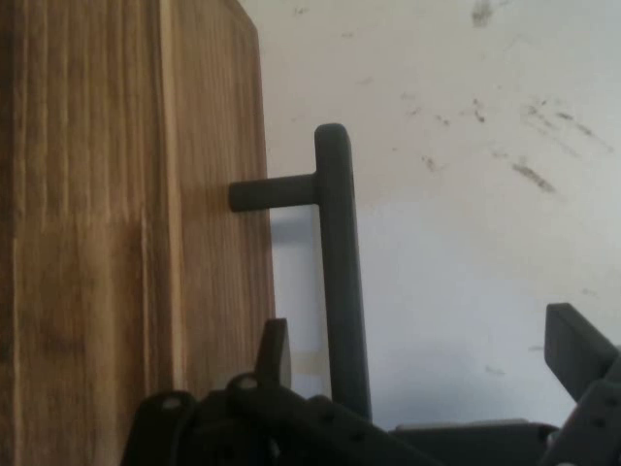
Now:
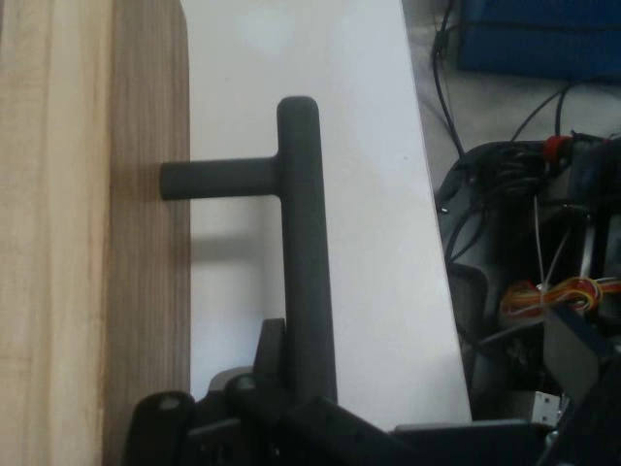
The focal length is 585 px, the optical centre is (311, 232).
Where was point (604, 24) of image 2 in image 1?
out of view
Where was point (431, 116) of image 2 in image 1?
out of view
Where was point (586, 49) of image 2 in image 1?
out of view
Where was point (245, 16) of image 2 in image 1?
out of view
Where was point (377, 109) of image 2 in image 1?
out of view
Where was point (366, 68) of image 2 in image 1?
out of view
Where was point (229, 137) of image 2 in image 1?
out of view
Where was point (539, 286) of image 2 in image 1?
out of view
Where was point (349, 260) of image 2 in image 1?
out of view
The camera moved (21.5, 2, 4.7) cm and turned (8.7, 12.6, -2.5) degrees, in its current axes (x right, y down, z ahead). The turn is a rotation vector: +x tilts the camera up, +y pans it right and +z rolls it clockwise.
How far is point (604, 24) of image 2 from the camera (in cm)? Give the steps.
In image 1: out of view, so can't triangulate
Estimated depth ≈ 73.2 cm
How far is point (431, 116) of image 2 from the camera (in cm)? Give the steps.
In image 1: out of view, so can't triangulate
Estimated depth ≈ 80.6 cm
